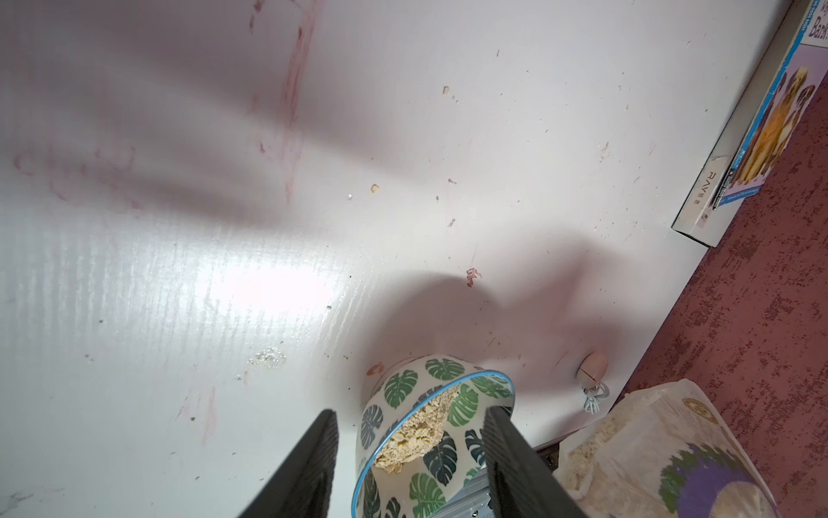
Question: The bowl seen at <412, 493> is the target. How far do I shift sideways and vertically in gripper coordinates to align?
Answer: 0.1 cm right, then 14.7 cm down

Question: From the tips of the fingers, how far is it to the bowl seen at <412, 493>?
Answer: 15.6 cm

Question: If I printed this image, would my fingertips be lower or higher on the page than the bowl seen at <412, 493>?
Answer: higher

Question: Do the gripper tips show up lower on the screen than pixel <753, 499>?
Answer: no

